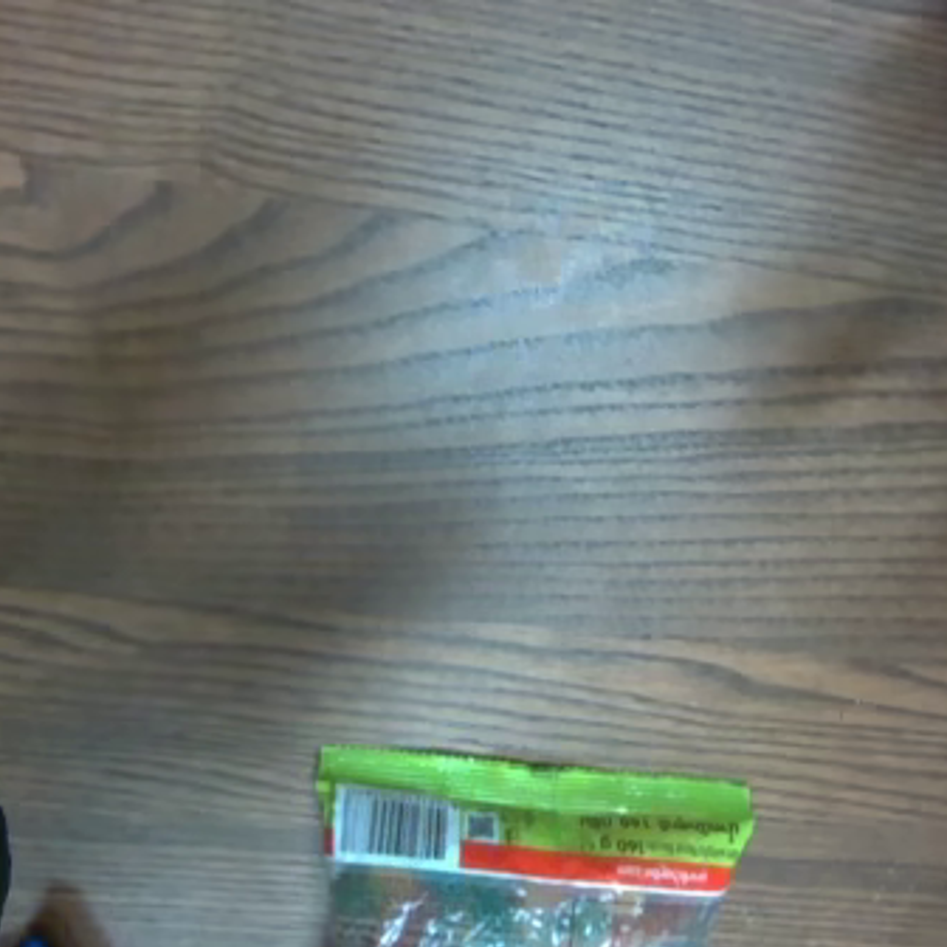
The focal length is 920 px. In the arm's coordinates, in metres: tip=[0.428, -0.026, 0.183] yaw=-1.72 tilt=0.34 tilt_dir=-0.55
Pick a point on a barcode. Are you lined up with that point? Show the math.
Barcode: pixel (393, 830)
Spot straight below the gripper: (387, 533)
Offset right in the picture ≈ 0.002 m
Offset up in the picture ≈ -0.098 m
Picture right, in the arm's axes = (cos(yaw), sin(yaw)) = (cos(-1.72), sin(-1.72)) = (-0.149, -0.989)
Picture up, in the arm's axes = (-sin(yaw), cos(yaw)) = (0.989, -0.149)
Move = offset right × picture right + offset up × picture up = 0.002 × (-0.149, -0.989) + (-0.098) × (0.989, -0.149) = (-0.097, 0.013) m
Goal = tip + move = (0.428, -0.026) + (-0.097, 0.013) = (0.331, -0.013) m
Length of the move = √((-0.097)² + 0.013²) = 0.098 m
Lined up (within 0.02 m)? 0.098 ≥ 0.02, so no
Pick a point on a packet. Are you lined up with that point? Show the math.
Packet: pixel (531, 875)
Spot straight below the gripper: (387, 533)
Offset right in the picture ≈ 0.048 m
Offset up in the picture ≈ -0.116 m
Picture right, in the arm's axes = (cos(yaw), sin(yaw)) = (cos(-1.72), sin(-1.72)) = (-0.149, -0.989)
Picture up, in the arm's axes = (-sin(yaw), cos(yaw)) = (0.989, -0.149)
Move = offset right × picture right + offset up × picture up = 0.048 × (-0.149, -0.989) + (-0.116) × (0.989, -0.149) = (-0.122, -0.030) m
Goal = tip + move = (0.428, -0.026) + (-0.122, -0.030) = (0.306, -0.056) m
Length of the move = √((-0.122)² + (-0.030)²) = 0.126 m
Lined up (within 0.02 m)? 0.126 ≥ 0.02, so no
